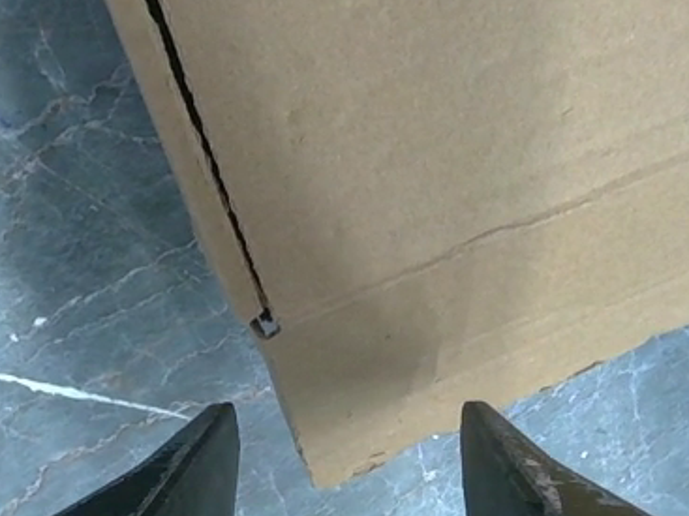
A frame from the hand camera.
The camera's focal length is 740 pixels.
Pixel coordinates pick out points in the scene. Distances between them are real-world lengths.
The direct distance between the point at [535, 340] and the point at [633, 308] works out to 1.0in.
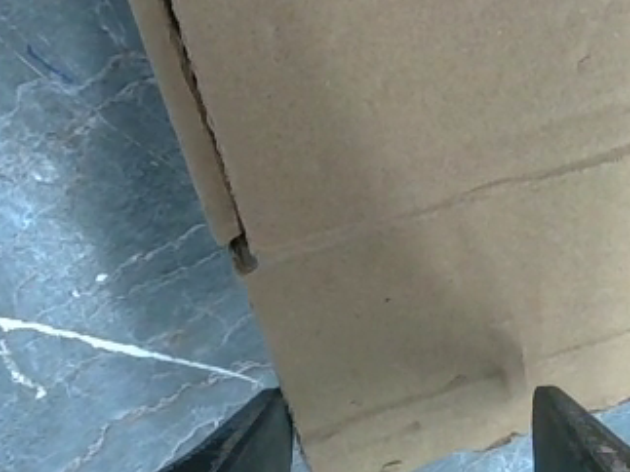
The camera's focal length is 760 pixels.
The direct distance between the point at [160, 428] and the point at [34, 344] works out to 1.6in.
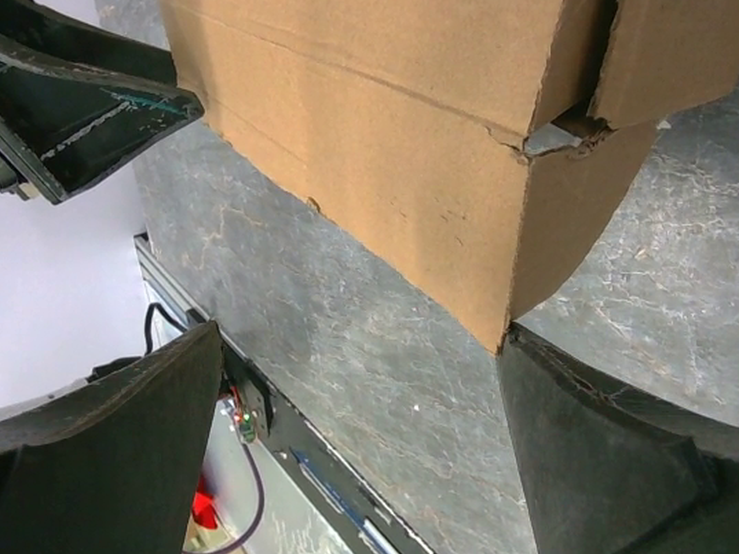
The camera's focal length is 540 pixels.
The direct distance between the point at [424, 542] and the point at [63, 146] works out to 14.0in.
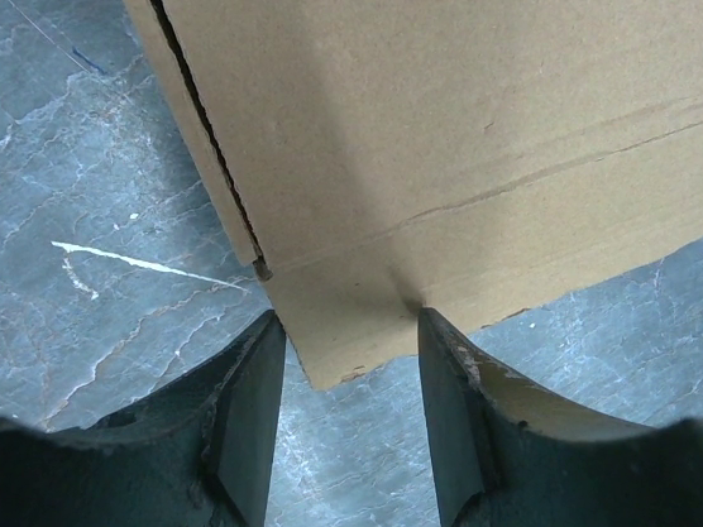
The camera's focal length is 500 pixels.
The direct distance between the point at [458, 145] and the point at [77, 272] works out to 5.4in.
